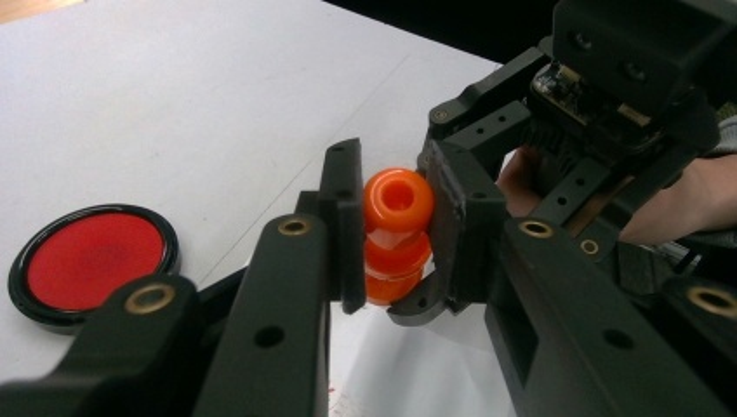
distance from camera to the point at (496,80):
15 cm
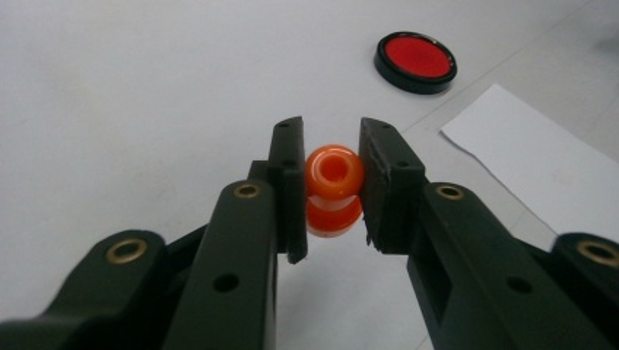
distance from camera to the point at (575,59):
32 cm
